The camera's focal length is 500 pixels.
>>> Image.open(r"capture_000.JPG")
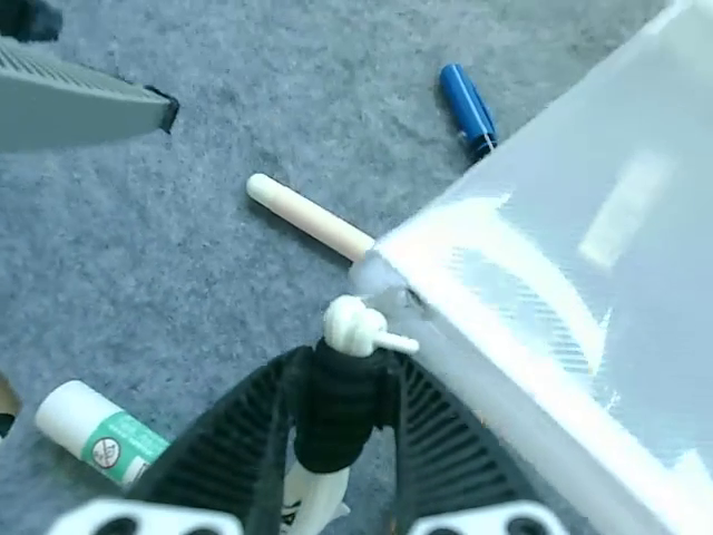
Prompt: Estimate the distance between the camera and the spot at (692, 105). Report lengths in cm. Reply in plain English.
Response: The picture puts the spot at (692, 105) at a depth of 23.0 cm.

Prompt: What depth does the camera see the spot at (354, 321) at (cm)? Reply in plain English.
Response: The range from the camera to the spot at (354, 321) is 11.8 cm.

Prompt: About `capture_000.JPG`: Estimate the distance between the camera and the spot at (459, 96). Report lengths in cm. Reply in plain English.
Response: Seen from the camera, the spot at (459, 96) lies at a depth of 22.3 cm.

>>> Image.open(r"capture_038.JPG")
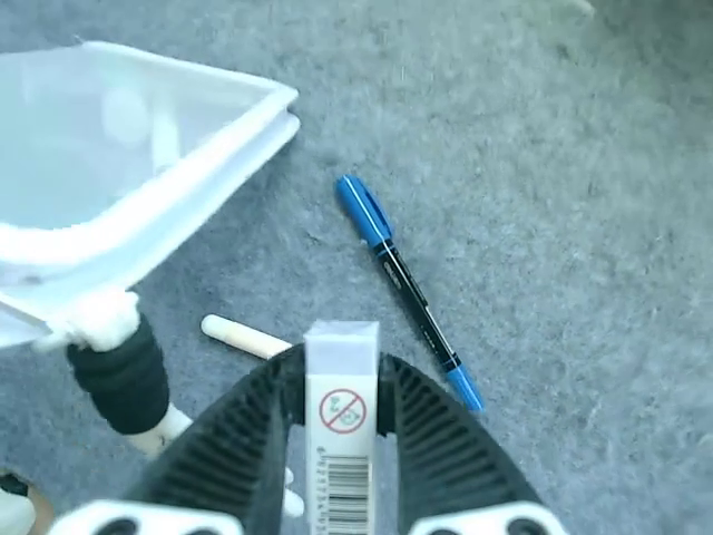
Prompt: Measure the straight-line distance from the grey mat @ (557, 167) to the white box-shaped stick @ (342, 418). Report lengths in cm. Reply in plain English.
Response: Taking depth into account, the grey mat @ (557, 167) and the white box-shaped stick @ (342, 418) are 20.6 cm apart.

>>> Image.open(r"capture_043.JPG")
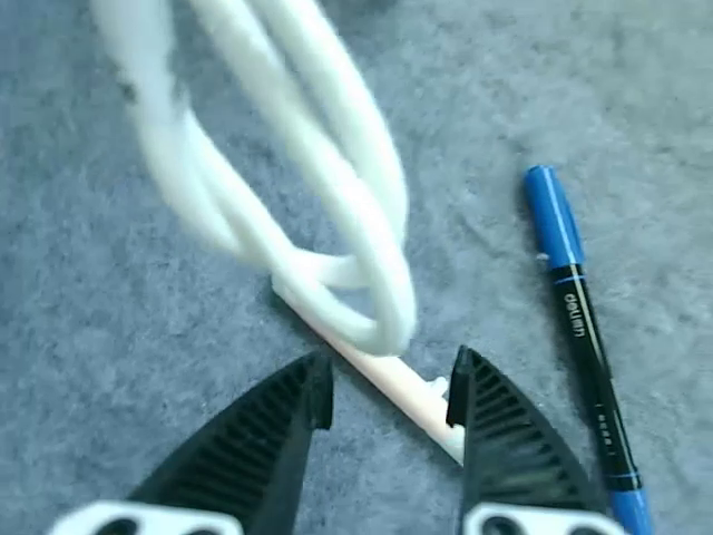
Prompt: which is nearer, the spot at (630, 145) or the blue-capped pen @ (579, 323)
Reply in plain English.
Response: Between the spot at (630, 145) and the blue-capped pen @ (579, 323), the lens is nearest to the blue-capped pen @ (579, 323).

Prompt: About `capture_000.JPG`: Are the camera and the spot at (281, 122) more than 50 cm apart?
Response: No.

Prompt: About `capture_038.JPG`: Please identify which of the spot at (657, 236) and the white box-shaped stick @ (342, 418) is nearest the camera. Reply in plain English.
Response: When the spot at (657, 236) and the white box-shaped stick @ (342, 418) are compared by distance to the camera, the closer is the white box-shaped stick @ (342, 418).

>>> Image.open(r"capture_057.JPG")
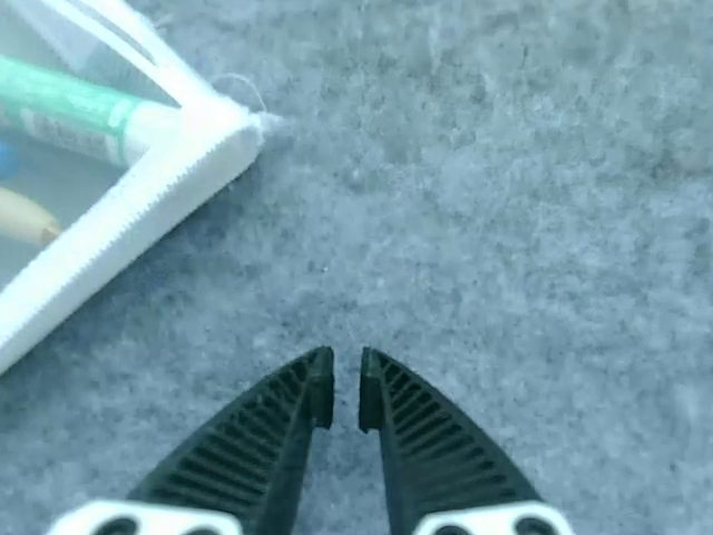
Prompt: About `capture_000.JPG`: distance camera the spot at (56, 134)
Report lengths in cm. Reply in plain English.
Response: The distance between the lens and the spot at (56, 134) is 12.5 cm.

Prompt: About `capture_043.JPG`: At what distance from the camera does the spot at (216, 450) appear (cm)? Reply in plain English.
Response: The camera depth at the spot at (216, 450) is 9.1 cm.

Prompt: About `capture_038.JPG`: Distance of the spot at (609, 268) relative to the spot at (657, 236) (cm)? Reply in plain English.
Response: The Euclidean distance from the spot at (657, 236) to the spot at (609, 268) measures 3.0 cm.

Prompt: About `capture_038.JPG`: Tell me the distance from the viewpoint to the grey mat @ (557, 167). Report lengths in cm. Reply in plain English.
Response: The range from the camera to the grey mat @ (557, 167) is 26.9 cm.

